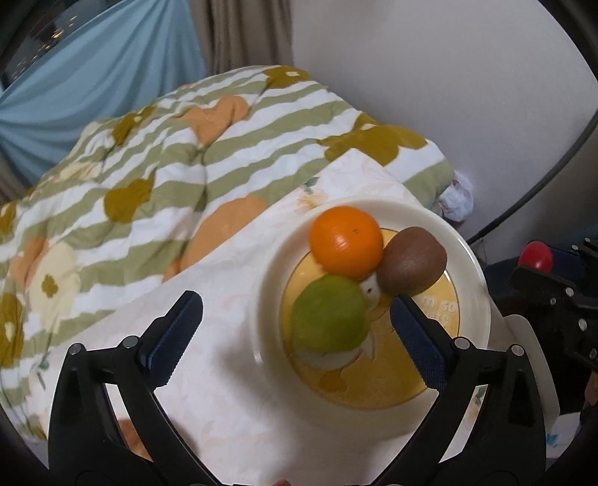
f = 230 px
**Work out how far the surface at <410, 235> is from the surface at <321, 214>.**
73 millimeters

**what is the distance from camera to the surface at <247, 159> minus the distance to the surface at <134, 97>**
-299 millimeters

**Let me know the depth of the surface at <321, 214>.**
174 millimeters

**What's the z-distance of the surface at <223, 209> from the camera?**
428 millimeters

